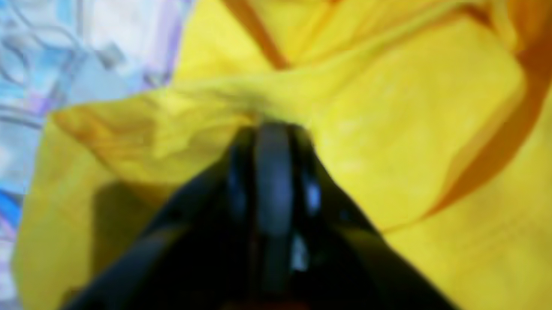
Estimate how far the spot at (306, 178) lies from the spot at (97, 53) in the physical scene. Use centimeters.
8.6 cm
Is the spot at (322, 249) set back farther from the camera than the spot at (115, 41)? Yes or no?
no
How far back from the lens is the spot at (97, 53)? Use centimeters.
13.5 cm
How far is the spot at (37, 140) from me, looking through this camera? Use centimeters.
12.5 cm
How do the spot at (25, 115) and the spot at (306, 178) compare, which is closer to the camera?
the spot at (306, 178)
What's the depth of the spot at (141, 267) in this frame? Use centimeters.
6.9 cm
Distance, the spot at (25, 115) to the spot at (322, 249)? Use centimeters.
10.1 cm
